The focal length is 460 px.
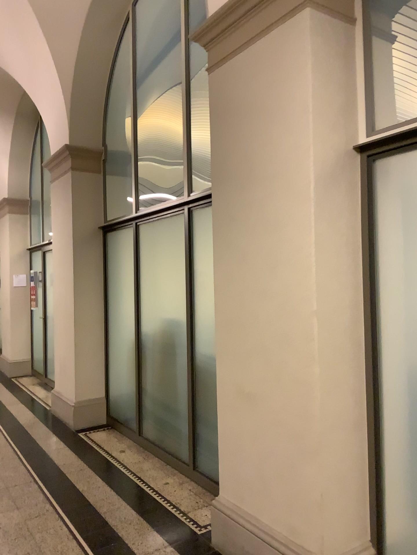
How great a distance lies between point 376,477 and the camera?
7.21 feet

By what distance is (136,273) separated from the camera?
440cm

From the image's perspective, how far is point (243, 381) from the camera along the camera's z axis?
2.51 m

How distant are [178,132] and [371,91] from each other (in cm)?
187

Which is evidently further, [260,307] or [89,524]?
[89,524]

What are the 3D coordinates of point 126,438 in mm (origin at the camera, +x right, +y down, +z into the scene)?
(-802, 1638, 4543)

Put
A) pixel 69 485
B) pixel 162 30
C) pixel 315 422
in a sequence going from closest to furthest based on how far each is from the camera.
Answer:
1. pixel 315 422
2. pixel 69 485
3. pixel 162 30

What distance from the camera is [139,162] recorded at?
4402mm

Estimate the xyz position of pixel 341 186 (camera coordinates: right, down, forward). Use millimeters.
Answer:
(641, -409, 2223)

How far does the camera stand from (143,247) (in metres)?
4.38

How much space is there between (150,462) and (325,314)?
8.25ft

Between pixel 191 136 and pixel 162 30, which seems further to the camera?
pixel 162 30

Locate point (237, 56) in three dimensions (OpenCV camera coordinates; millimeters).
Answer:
(161, -1187, 2549)

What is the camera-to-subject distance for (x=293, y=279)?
2211 mm

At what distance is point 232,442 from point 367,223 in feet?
4.56

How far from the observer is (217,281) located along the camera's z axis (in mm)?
2701

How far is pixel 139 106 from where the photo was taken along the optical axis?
4.40 m

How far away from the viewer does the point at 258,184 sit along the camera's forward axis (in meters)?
2.39

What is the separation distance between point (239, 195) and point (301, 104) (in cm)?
59

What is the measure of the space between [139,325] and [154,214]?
107cm

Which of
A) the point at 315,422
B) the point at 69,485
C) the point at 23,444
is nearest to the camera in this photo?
the point at 315,422

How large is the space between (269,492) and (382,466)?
57 cm

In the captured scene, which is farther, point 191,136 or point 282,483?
point 191,136
